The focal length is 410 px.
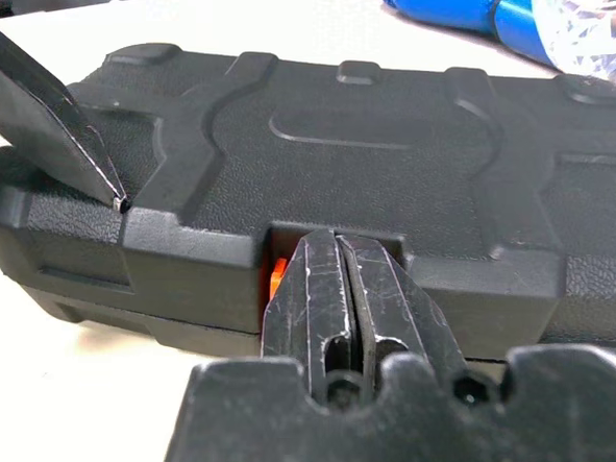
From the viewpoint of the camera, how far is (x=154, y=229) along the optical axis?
0.12 metres

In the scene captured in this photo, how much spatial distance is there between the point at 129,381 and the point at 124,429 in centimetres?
1.6

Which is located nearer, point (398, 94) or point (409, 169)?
point (409, 169)

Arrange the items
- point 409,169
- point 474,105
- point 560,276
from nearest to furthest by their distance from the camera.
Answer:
point 560,276, point 409,169, point 474,105

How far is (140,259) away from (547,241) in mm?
114

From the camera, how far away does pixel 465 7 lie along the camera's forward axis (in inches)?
13.85

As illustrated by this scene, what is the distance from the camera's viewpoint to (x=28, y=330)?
0.15 metres

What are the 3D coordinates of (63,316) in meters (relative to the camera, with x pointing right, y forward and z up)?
(-0.090, 0.149, -0.031)

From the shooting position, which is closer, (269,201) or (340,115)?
(269,201)

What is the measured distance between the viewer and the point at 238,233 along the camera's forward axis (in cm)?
11.2

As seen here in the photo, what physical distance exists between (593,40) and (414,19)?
0.603 ft

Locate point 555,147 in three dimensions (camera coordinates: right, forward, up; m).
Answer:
(0.091, 0.151, 0.031)

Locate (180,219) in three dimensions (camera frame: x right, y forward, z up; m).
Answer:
(-0.036, 0.115, 0.003)

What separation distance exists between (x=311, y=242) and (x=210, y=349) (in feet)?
0.23

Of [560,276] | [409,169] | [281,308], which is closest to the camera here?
[281,308]

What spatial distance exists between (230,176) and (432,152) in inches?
2.74

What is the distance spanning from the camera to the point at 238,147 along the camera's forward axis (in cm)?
14.3

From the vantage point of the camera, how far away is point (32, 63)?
0.12m

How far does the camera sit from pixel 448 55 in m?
0.34

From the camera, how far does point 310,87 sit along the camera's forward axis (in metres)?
0.18

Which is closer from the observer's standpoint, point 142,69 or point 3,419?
point 3,419

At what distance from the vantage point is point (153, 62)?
0.628ft

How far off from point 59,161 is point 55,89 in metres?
0.02
